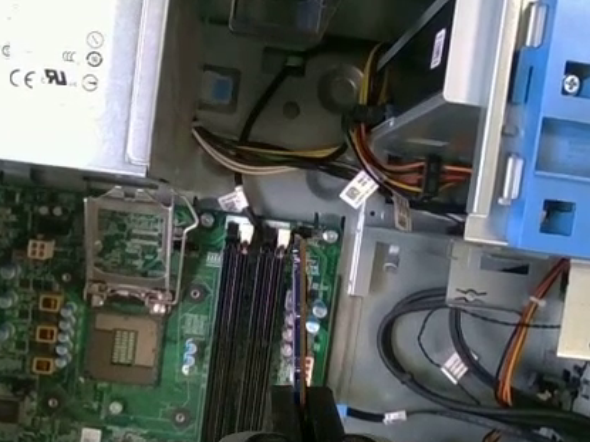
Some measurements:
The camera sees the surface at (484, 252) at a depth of 29.6 cm.
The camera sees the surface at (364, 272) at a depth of 33.7 cm.
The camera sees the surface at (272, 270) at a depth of 32.2 cm.
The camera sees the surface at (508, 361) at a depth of 29.7 cm.
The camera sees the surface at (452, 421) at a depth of 34.6 cm.
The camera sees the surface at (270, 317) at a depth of 32.2 cm.
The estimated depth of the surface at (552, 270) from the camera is 29.4 cm.
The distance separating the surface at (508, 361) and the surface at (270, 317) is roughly 12.9 cm.
